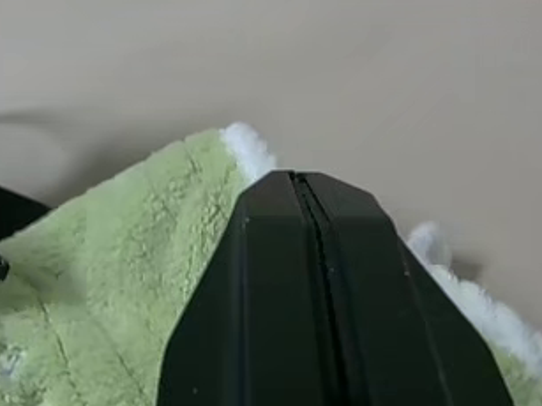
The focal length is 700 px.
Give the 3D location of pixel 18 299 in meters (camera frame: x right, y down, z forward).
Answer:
(-0.073, 0.028, 0.200)

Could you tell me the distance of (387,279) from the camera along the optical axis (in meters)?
0.071

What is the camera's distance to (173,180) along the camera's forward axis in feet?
0.670

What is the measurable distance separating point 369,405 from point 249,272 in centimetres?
1.6

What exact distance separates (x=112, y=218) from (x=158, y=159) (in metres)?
0.023

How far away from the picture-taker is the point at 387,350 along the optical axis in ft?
0.212

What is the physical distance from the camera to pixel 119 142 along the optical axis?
1.014 feet

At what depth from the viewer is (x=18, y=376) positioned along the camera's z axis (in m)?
0.179

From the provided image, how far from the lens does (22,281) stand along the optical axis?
0.206m

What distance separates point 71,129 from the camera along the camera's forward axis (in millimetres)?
324

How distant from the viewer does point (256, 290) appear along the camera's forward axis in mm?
67

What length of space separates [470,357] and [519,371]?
0.086 m

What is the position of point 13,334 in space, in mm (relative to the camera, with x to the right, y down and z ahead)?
(-71, 36, 190)

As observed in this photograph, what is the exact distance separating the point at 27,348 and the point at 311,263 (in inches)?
5.39

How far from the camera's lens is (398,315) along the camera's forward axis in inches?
2.67

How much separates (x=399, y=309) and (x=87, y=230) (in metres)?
0.155

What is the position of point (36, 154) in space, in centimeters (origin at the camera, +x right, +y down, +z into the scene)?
(-10.7, -2.2, 31.0)
